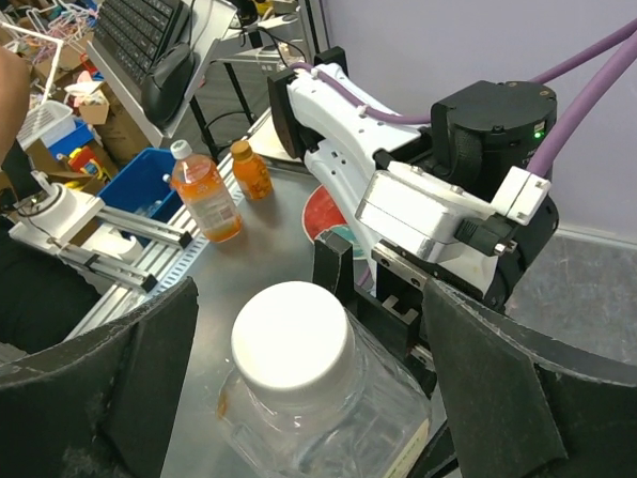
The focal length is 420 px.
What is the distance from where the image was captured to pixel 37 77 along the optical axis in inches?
105.63

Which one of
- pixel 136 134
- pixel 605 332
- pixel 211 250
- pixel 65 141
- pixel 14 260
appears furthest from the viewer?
pixel 136 134

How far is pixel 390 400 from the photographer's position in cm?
16.1

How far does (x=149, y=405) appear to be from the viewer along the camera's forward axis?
10.6 cm

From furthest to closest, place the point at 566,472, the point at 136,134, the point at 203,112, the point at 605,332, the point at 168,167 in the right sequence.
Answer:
1. the point at 203,112
2. the point at 136,134
3. the point at 168,167
4. the point at 605,332
5. the point at 566,472

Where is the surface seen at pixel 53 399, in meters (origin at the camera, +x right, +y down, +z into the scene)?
(-0.044, 0.026, 0.068)

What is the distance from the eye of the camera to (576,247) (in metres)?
0.647

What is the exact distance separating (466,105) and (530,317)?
45.7cm

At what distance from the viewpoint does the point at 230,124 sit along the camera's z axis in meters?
2.557

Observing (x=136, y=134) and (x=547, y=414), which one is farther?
(x=136, y=134)

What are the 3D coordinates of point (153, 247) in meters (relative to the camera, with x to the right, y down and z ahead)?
(-0.331, 0.017, 0.834)

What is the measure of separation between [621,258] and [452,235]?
608 millimetres

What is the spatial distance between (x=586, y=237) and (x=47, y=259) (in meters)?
1.069

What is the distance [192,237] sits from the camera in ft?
2.703

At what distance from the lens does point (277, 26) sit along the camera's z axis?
25.85 inches

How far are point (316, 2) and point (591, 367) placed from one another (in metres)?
0.661

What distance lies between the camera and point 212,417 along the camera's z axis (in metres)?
0.585

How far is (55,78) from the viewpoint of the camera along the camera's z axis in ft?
8.793

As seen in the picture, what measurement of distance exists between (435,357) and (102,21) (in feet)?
2.668

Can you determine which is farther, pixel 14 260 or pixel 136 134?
pixel 136 134

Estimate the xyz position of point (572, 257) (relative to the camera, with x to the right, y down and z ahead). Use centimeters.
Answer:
(38.9, 2.8, 63.8)

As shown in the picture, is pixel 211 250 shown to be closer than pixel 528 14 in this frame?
No

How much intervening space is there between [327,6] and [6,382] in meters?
0.686
